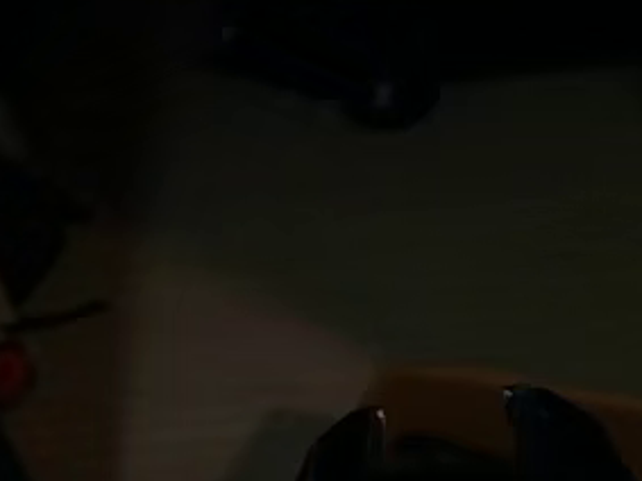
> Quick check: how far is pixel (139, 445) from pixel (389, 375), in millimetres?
343 mm.
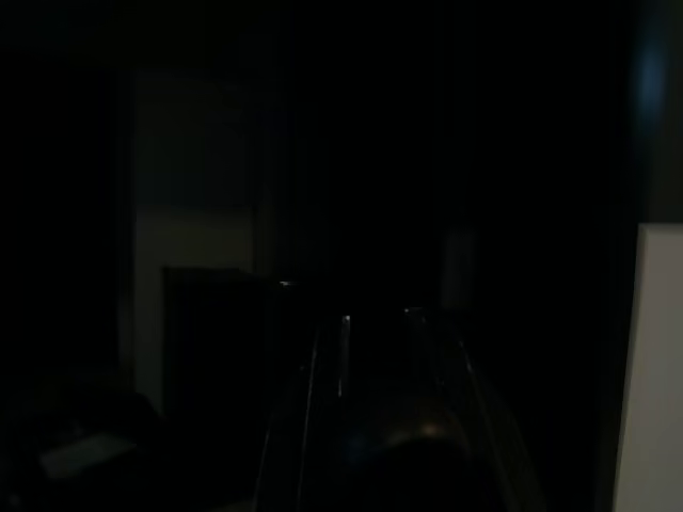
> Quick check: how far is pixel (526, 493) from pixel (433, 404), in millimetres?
17 mm.
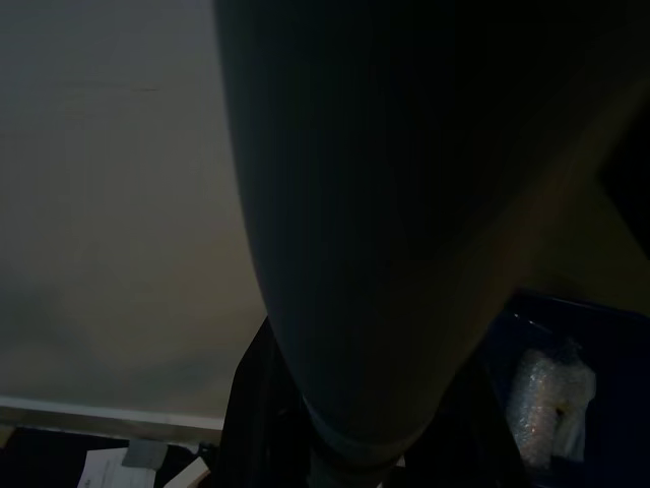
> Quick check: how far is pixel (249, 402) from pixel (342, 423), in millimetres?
15 mm.
